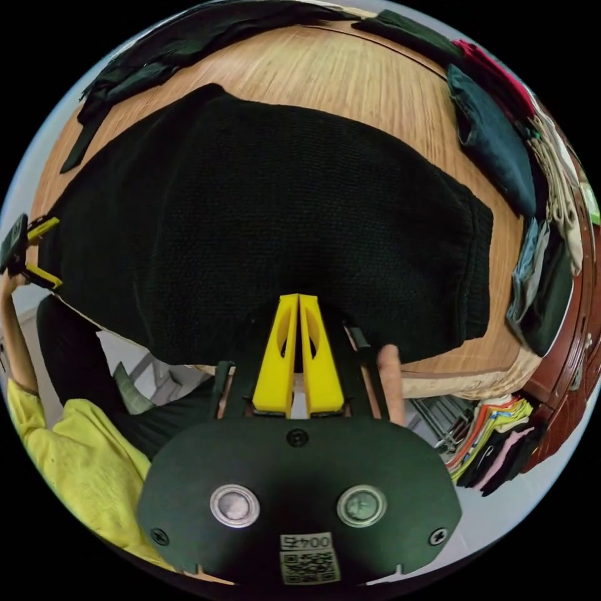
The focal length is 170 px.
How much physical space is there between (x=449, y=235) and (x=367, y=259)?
124mm

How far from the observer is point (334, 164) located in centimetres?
16.1

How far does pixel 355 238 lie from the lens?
7.14 inches

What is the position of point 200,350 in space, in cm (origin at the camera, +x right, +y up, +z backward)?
(-13.2, -5.8, -20.0)

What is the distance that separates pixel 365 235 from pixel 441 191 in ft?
0.427

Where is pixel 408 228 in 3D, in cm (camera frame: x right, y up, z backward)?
(13.1, 9.4, -17.9)

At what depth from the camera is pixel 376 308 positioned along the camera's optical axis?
0.200m

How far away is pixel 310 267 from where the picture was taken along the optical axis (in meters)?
0.185

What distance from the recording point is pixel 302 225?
0.175 metres

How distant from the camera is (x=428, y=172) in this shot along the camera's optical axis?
152mm

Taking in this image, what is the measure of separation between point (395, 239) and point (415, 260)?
0.038m

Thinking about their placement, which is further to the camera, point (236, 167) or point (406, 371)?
point (406, 371)

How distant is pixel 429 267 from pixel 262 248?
0.207m

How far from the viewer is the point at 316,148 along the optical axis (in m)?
0.155

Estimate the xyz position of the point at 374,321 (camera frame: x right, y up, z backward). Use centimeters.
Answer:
(8.9, -1.9, -20.3)

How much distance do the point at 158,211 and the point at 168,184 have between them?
37mm

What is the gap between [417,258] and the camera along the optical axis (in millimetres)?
187

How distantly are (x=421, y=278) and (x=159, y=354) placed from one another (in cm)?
37.4

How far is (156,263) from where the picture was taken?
170 mm

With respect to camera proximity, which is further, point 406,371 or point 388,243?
point 406,371
